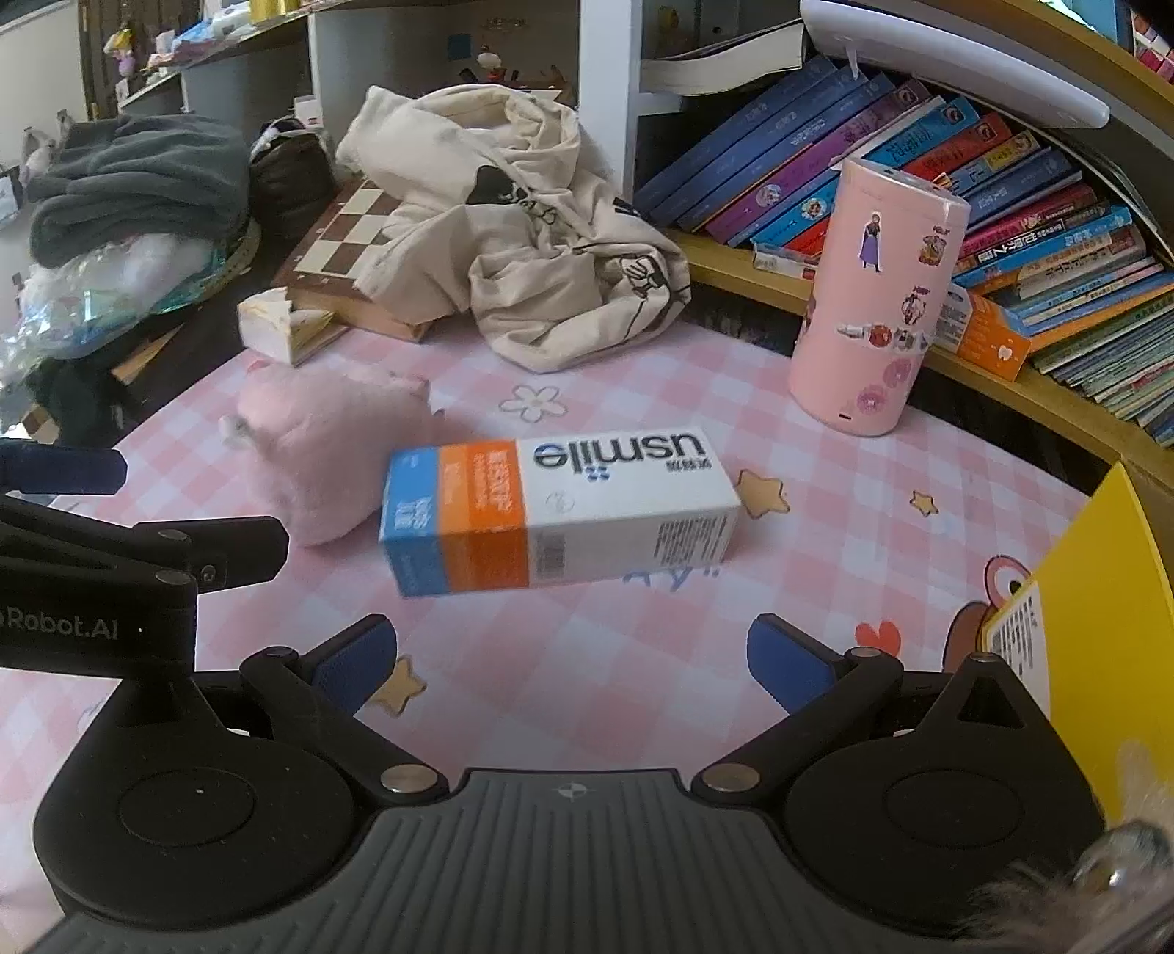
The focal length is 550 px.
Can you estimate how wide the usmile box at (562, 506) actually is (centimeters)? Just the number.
6.5
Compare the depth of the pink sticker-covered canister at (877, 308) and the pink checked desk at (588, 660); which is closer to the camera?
pink checked desk
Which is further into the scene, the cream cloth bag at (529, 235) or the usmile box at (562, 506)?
cream cloth bag
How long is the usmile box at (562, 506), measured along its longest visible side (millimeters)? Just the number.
146
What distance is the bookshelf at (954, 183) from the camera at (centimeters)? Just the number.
29.6
